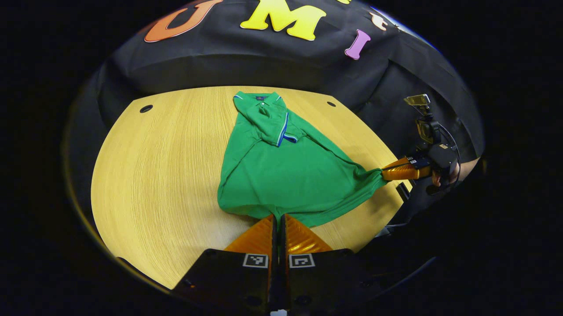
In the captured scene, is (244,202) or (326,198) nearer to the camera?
(244,202)

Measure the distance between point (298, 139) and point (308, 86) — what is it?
499mm

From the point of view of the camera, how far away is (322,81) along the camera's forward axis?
62.2 centimetres

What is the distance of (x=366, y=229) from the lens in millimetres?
226

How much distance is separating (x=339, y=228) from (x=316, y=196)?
0.088 meters

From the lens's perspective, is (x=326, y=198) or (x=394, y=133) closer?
(x=326, y=198)

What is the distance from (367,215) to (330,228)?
112mm

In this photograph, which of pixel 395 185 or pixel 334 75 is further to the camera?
pixel 334 75

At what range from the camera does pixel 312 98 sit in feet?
1.968

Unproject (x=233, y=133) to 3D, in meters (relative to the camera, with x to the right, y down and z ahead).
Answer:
(-0.105, -0.070, 0.297)

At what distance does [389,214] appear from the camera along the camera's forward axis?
0.266 metres

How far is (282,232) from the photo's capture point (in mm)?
109

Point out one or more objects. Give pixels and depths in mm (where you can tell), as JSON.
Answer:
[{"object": "round wooden table", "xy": [158, 175]}, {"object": "green polo shirt", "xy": [286, 175], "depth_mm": 263}]

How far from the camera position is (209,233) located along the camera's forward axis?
16.2 centimetres

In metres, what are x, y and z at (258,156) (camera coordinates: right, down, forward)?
(-0.044, -0.009, 0.274)

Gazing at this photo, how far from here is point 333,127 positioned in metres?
0.455

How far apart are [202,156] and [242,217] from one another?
0.154m

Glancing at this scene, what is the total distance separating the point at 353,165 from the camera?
32.7cm
